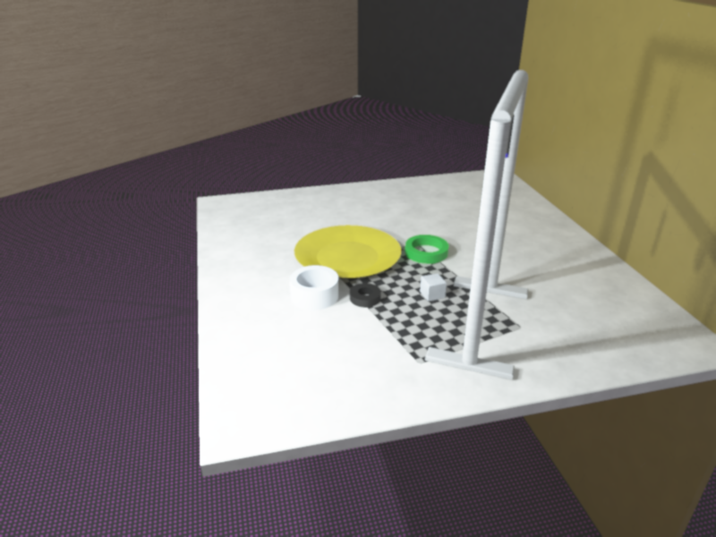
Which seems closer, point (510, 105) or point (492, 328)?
point (510, 105)

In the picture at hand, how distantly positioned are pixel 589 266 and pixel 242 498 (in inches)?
47.21

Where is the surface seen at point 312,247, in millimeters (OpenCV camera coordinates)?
(-113, -52, 1440)

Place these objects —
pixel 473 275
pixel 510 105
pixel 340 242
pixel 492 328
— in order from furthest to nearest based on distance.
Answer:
1. pixel 340 242
2. pixel 492 328
3. pixel 473 275
4. pixel 510 105

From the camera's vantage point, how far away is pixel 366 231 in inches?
58.87

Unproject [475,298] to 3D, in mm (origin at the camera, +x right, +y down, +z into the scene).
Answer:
(200, 51, 982)

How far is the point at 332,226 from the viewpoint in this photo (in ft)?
4.941

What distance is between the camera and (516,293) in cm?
126.1

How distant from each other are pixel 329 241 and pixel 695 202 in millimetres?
815

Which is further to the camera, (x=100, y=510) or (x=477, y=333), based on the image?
(x=100, y=510)

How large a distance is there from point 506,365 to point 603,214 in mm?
616

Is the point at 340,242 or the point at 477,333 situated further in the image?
the point at 340,242

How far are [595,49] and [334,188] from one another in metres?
0.803

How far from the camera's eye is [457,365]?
3.493ft

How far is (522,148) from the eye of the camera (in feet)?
5.942

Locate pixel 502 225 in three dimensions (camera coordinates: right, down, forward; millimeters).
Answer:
(299, -90, 1196)

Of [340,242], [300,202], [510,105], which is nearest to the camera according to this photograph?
[510,105]

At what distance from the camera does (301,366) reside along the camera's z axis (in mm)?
1074

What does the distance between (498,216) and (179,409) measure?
1.413m

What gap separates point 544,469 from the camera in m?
1.838

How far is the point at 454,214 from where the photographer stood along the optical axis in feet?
5.329

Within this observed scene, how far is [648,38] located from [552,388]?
0.786 m

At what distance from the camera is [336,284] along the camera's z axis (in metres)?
1.238
